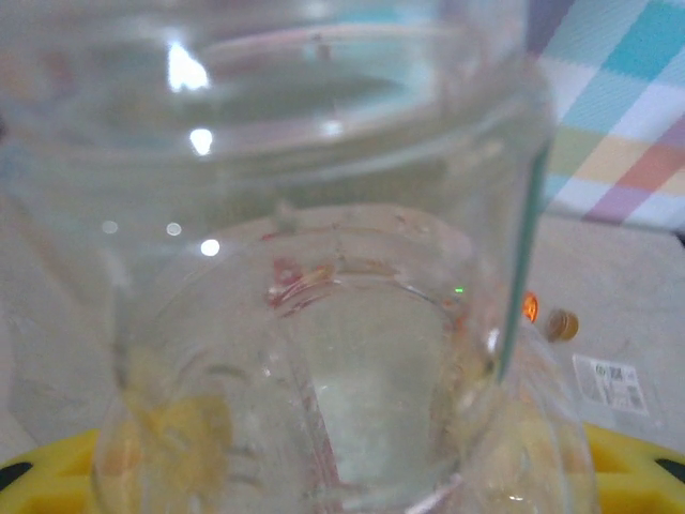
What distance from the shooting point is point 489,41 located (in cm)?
51.5

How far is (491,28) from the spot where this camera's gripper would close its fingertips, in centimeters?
55.1

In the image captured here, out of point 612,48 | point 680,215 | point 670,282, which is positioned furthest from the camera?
point 680,215

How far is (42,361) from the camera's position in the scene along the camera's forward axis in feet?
1.365

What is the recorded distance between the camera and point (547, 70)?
548 millimetres

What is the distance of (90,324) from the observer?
449 millimetres

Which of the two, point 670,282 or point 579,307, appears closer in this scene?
point 579,307

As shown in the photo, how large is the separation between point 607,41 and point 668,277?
1.445ft

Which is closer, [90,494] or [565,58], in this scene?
[90,494]

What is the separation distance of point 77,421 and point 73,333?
94 mm

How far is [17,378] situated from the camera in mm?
402

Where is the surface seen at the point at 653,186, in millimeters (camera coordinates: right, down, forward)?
(555, -125, 727)

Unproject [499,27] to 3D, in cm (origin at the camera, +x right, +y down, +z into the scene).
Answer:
(19.7, -27.9, 50.3)

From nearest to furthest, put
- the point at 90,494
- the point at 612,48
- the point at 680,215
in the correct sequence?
the point at 90,494, the point at 612,48, the point at 680,215

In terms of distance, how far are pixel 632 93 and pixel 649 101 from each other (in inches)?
1.35

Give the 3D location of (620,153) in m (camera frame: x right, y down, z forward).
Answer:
(0.454, -0.167, 0.665)

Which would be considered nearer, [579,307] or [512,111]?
[512,111]

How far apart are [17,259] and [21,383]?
0.154 m

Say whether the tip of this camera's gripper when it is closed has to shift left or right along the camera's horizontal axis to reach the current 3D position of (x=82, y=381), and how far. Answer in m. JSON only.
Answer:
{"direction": "left", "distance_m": 0.253}

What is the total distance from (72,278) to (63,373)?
11.8 centimetres

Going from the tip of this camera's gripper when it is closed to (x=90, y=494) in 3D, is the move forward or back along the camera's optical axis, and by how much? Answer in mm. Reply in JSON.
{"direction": "back", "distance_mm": 34}

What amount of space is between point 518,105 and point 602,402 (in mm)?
396

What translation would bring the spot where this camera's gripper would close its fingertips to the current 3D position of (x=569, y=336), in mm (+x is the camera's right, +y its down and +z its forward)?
(311, 69, 464)

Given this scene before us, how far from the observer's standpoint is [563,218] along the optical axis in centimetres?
75.8

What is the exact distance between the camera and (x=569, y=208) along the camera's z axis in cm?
75.9

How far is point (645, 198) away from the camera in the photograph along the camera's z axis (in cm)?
74.8

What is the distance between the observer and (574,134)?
0.632m
